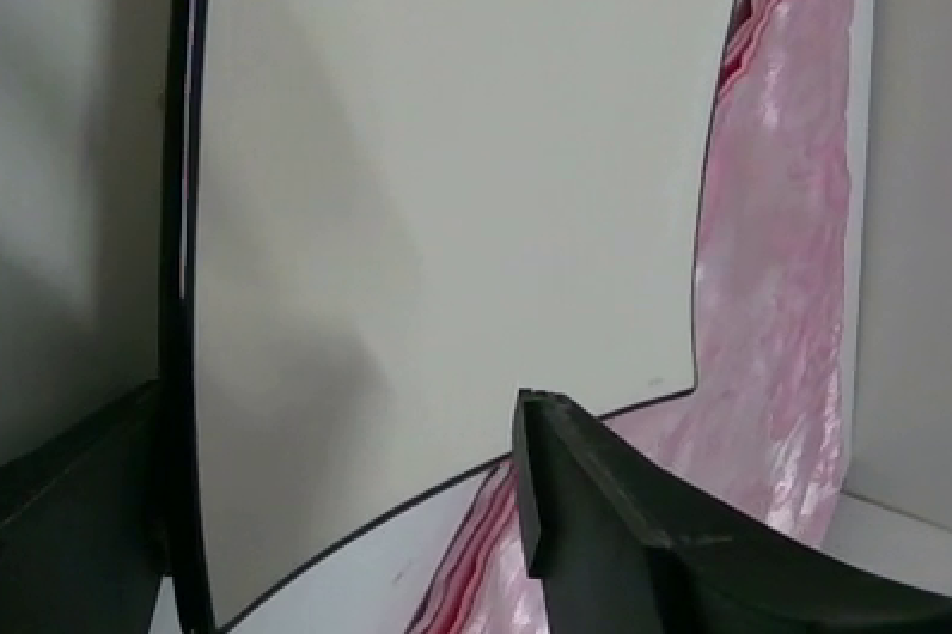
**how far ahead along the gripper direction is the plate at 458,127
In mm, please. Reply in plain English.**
The axial distance from the jaws to the plate at 458,127 is 73 mm.

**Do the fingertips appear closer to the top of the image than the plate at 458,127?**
No.

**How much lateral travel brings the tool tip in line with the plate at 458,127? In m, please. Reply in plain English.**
The left-right offset of the plate at 458,127 with respect to the end effector is 0.021 m to the right.

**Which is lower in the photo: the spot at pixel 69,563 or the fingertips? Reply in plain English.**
In the photo, the spot at pixel 69,563 appears lower than the fingertips.

